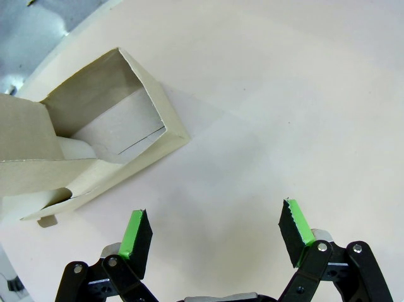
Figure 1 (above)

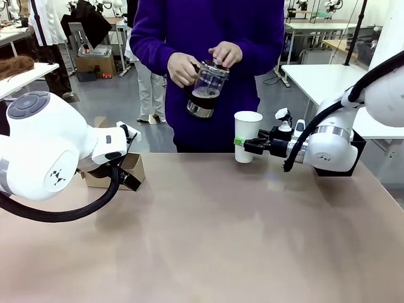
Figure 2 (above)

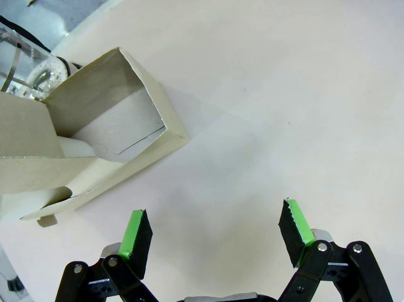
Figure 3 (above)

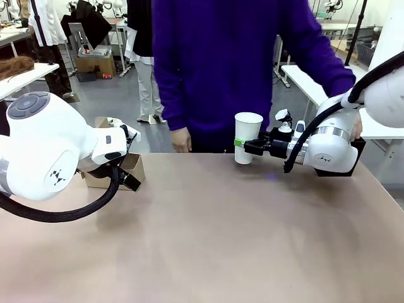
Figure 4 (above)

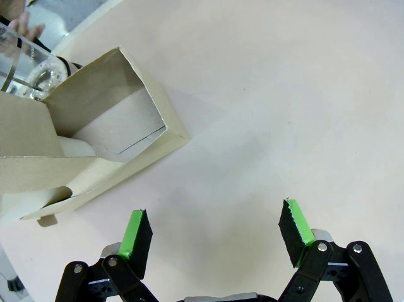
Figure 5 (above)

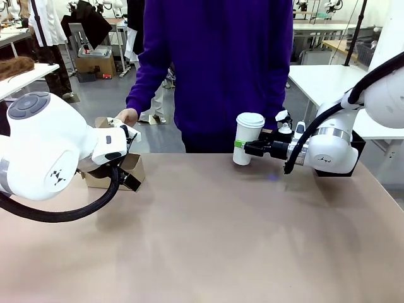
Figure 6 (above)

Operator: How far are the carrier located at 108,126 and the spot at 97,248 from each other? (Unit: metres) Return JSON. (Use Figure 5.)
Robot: {"value_m": 0.156}
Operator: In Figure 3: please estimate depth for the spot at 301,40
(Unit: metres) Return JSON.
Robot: {"value_m": 0.235}
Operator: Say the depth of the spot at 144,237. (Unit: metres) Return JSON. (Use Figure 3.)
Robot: {"value_m": 0.120}
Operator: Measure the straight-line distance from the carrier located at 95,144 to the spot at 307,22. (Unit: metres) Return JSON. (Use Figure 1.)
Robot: {"value_m": 0.307}
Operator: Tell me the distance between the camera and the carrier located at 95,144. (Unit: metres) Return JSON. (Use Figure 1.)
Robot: {"value_m": 0.262}
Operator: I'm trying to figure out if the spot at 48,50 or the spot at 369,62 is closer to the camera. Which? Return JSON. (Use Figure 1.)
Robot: {"value": "spot at 369,62"}
